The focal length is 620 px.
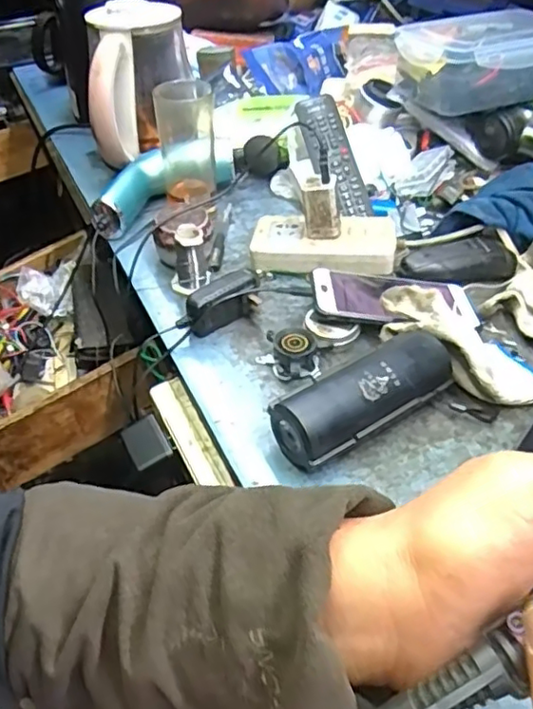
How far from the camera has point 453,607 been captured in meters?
0.235

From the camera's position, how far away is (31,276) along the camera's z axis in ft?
2.785

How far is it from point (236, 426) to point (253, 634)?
0.265m

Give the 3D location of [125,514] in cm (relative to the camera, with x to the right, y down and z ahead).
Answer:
(-7.1, 8.0, 31.5)

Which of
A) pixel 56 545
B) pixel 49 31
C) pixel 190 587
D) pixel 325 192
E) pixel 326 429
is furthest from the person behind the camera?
pixel 49 31

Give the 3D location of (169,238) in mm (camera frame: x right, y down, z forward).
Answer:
(-103, -124, 649)

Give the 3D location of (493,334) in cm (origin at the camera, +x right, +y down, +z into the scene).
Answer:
(21.3, -2.0, 58.9)

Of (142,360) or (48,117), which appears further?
(48,117)

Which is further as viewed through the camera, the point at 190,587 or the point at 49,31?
the point at 49,31

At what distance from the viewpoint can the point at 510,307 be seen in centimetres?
59.6

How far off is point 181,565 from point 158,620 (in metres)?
0.025

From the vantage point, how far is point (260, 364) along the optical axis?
0.561 meters

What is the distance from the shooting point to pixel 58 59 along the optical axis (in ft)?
3.707

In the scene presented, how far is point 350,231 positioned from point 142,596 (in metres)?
0.466

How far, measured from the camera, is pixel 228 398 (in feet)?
1.743

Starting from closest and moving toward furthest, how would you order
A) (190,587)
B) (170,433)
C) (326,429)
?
(190,587)
(326,429)
(170,433)

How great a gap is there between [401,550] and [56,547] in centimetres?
17.0

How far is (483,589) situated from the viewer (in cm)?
23.4

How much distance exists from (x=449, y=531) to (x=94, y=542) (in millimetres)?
170

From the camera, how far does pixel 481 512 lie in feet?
0.772

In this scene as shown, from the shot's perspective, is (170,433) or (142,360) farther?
(142,360)

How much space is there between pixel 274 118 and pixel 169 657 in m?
0.740

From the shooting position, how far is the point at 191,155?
0.756m
